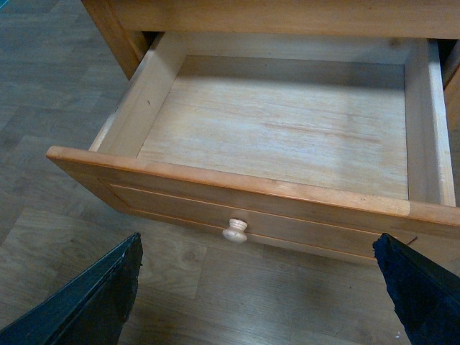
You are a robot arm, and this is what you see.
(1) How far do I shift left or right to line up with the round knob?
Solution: 0.3 centimeters left.
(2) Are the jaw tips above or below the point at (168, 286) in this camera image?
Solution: Above.
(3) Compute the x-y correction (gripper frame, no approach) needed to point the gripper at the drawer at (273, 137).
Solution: 4.6 centimeters right, 7.2 centimeters down.
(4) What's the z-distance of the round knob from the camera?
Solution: 27.5 centimeters.
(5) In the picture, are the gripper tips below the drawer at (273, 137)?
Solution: Yes.
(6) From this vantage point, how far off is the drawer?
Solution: 36.8 centimeters.
